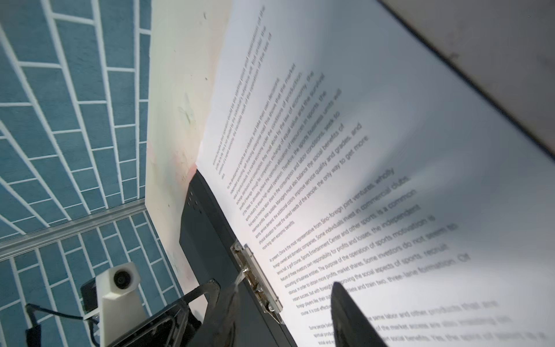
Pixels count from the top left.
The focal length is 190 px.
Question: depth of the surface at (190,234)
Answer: 0.350 meters

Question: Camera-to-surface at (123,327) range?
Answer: 0.195 meters

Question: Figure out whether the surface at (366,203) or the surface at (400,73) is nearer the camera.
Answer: the surface at (400,73)

